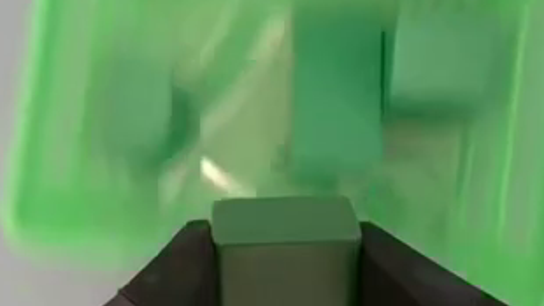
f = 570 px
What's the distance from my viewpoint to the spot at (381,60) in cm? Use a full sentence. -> Seen from the camera, the spot at (381,60) lies at a depth of 19.4 cm.
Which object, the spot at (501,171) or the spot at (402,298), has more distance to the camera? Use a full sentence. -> When the spot at (501,171) and the spot at (402,298) are compared by camera distance, the farther is the spot at (501,171).
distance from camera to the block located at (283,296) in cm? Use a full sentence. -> By my estimate, the block located at (283,296) is 9.7 cm from the camera.
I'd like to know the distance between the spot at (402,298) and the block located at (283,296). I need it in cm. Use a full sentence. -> The block located at (283,296) lies at a distance from the spot at (402,298) of about 2.5 cm.
